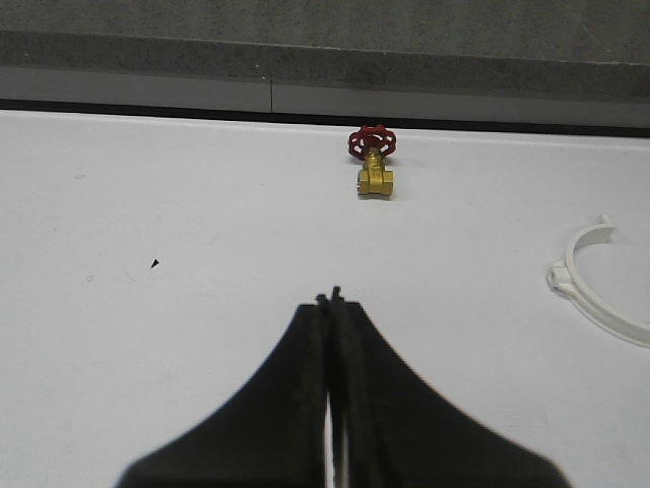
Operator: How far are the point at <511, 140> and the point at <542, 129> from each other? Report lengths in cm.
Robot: Around 4.9 centimetres, point to point.
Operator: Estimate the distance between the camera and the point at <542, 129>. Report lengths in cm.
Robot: That's 61.1 centimetres.
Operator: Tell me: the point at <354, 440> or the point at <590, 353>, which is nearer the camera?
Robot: The point at <354, 440>.
